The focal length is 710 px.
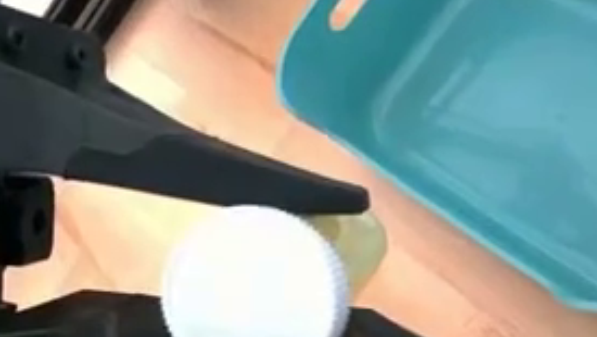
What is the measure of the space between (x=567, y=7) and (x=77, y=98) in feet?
1.03

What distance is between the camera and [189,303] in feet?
0.33

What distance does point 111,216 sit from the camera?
19.46 inches

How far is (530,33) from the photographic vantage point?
0.38 metres

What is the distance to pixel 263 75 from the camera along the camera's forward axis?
46.8cm

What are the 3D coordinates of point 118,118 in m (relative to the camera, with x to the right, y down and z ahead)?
(-0.032, -0.009, 0.121)

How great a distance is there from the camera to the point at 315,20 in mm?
364

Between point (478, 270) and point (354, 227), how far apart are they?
237 mm

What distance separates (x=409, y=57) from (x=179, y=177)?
0.30m

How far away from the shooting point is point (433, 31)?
0.41m

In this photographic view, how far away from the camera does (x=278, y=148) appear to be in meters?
0.44

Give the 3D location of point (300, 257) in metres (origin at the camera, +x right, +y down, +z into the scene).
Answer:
(0.000, 0.012, 0.097)

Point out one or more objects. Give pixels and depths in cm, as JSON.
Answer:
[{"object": "teal bin", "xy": [589, 105], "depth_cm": 35.8}, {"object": "white cap", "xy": [252, 292], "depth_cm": 9.8}]

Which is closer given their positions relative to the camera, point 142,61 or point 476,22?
point 476,22

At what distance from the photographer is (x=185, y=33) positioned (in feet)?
1.71

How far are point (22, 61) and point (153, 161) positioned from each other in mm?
35

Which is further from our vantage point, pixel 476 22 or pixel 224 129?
pixel 224 129

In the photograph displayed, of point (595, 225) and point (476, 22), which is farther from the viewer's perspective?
point (476, 22)
